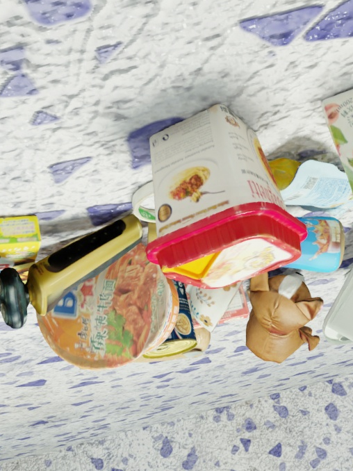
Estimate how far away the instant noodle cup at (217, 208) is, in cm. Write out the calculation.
Endpoints: (219, 104), (219, 287)
Physical size ≈ 15.6 cm
Size in pixels = 287 - 104 = 183 px
Focal length ≈ 640 px
Depth = focal length × physical size / size in pixels = 640 × 15.6 / 183 = 54.6 cm
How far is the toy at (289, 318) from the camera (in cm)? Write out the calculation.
Endpoints: (280, 274), (280, 363)
Physical size ≈ 14.2 cm
Size in pixels = 363 - 274 = 89 px
Depth = focal length × physical size / size in pixels = 640 × 14.2 / 89 = 102.1 cm
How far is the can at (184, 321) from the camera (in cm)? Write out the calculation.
Endpoints: (180, 282), (148, 359)
Physical size ≈ 11.3 cm
Size in pixels = √((180 - 148)² + (359 - 282)²) = 83 px
Depth = focal length × physical size / size in pixels = 640 × 11.3 / 83 = 87.1 cm
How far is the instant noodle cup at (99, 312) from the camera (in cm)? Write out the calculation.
Endpoints: (58, 356), (168, 279)
Physical size ≈ 15.5 cm
Size in pixels = √((168 - 58)² + (356 - 279)²) = 134 px
Depth = focal length × physical size / size in pixels = 640 × 15.5 / 134 = 74.0 cm
